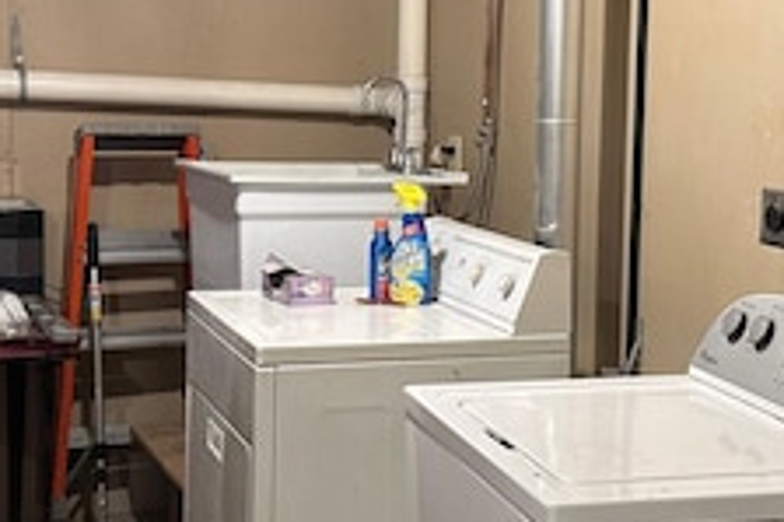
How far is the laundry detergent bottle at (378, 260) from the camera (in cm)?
321.3
